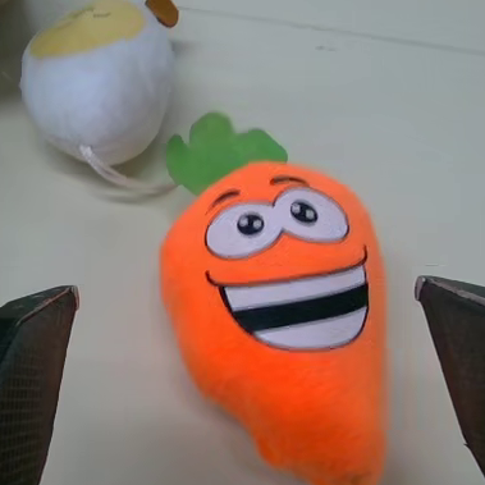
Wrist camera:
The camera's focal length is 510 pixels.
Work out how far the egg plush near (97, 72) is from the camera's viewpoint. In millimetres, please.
189 mm
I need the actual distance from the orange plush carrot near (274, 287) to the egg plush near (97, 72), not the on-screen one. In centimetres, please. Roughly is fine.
11 cm
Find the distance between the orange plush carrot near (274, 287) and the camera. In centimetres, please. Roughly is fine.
14 cm
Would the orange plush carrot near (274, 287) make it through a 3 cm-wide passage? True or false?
false
